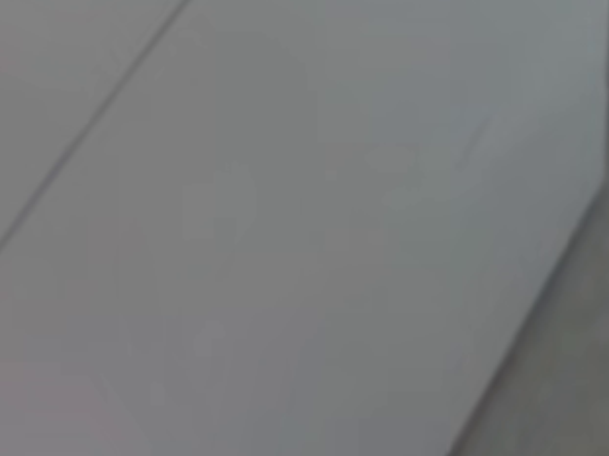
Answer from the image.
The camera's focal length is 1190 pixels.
Distance between point (57,417) and point (51,106) please
I need it in centimeters. Leave out the unit.
=> 15
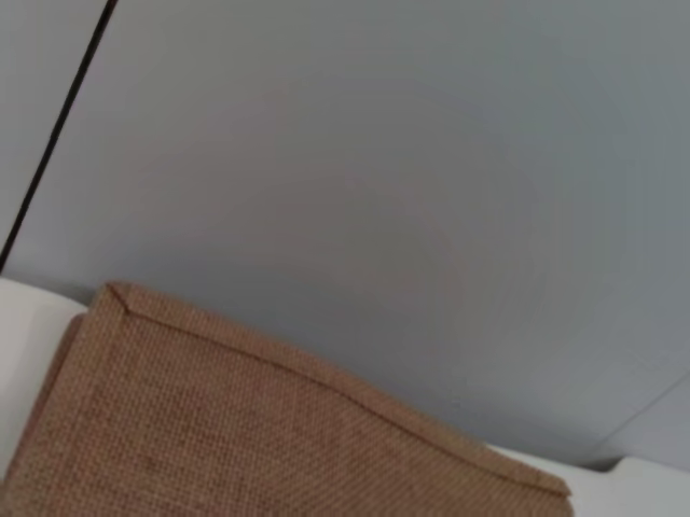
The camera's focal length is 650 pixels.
Distance between point (325,487) and point (607,490) please
I need it in centimeters. Leave out the unit.
=> 24
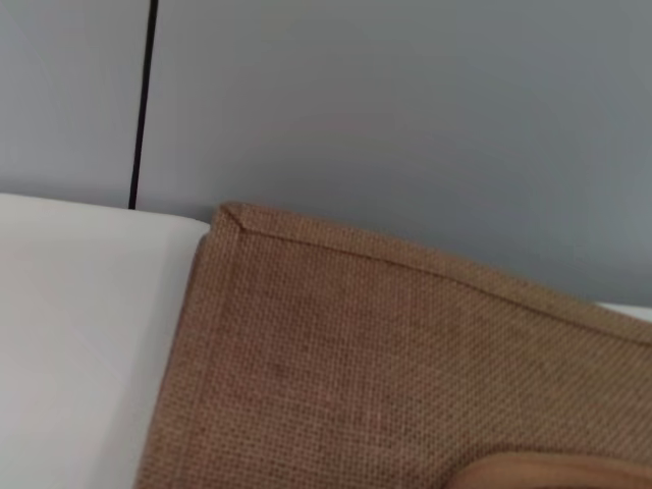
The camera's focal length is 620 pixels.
Distance between point (627,98) and point (610,26) please
I need it in centimeters. Leave out the unit.
=> 4
